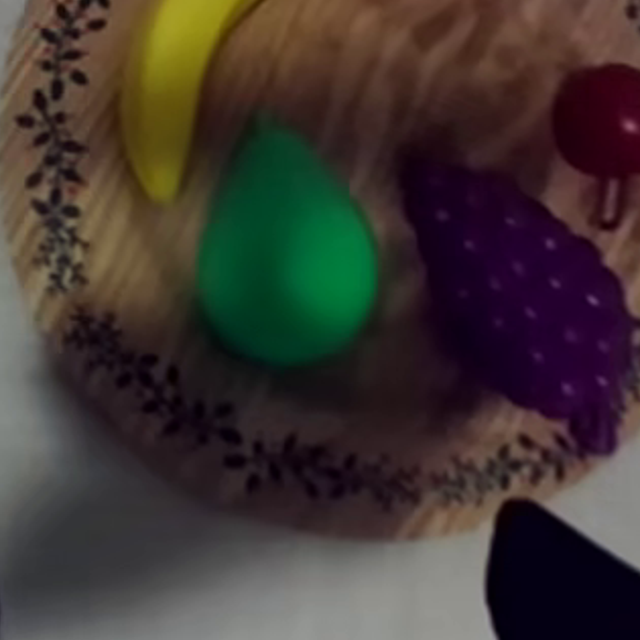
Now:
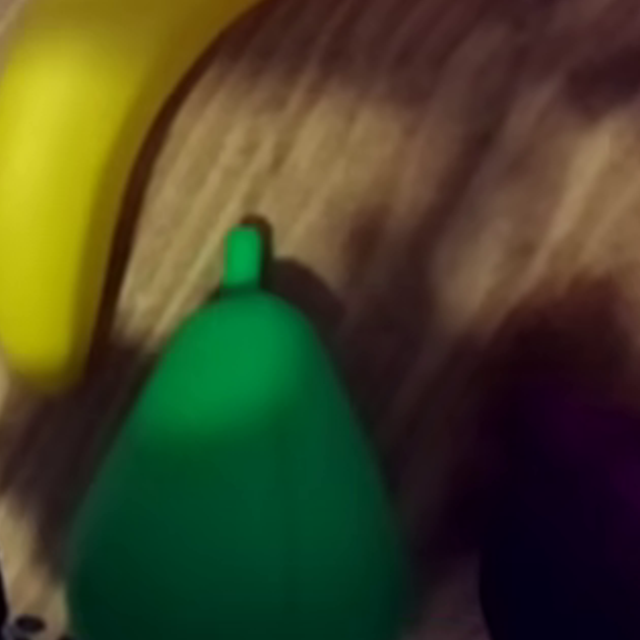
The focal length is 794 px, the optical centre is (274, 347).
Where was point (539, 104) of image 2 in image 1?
[398, 43]
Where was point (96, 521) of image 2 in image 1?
[217, 226]
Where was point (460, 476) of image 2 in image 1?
[386, 235]
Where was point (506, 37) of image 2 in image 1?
[380, 13]
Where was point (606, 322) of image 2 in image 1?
[449, 146]
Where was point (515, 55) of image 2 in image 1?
[384, 21]
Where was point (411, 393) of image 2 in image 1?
[353, 190]
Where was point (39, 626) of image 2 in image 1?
[155, 360]
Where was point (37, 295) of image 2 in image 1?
[165, 137]
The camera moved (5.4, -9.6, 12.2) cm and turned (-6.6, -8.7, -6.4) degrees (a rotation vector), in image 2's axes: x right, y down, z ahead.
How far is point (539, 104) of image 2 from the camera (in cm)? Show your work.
Same point in image 1: (398, 43)
Lens distortion: too large to triangulate
Estimated depth ≈ 14.4 cm
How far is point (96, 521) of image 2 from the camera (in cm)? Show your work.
Same point in image 1: (217, 226)
Lens distortion: small
Corrected for the turn = (217, 226) rotated by (6.6, 8.7, 6.4) degrees = (357, 131)
Disparity in y = 131 - 521 = -390 px
Pixels from centre = 131 - 347 = -216 px
Depth = (focal length × move down - pixels from centre × move ahead) / disparity = (794 × (-9.6) - (-216) × 12.2) / (-390) = (-7622.4 - (-2635.2)) / (-390) = -4987.2 / (-390) = 12.8 cm
